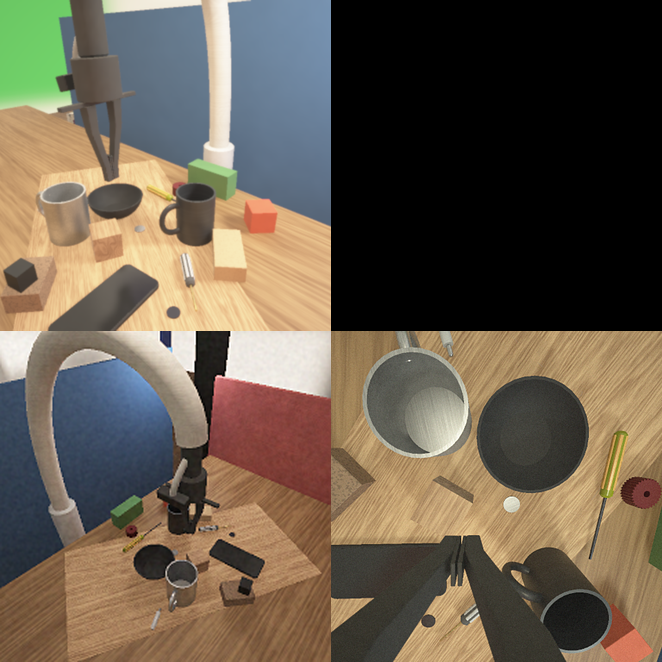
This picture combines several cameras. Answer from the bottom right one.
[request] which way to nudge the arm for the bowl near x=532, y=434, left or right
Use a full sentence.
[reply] The side of the gripper that the bowl near x=532, y=434 is on is the right.
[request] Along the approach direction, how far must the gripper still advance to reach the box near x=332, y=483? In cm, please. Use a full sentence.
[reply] Looking down the gripper's axis, the fingertips are behind the box near x=332, y=483 by 9.2 centimetres.
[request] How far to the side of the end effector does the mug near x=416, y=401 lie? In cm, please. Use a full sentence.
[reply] The lateral offset of the mug near x=416, y=401 from the gripper fingertips is 5.5 centimetres to the left.
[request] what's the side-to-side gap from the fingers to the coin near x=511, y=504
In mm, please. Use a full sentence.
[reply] To be in line with the coin near x=511, y=504, the fingertips should slide 50 millimetres to the right.
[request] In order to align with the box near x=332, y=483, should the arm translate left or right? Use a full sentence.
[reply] The box near x=332, y=483 is positioned to the gripper's left.
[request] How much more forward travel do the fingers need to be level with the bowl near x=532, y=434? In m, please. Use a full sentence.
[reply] The remaining forward travel before the fingers are even with the bowl near x=532, y=434 is 0.118 metres.
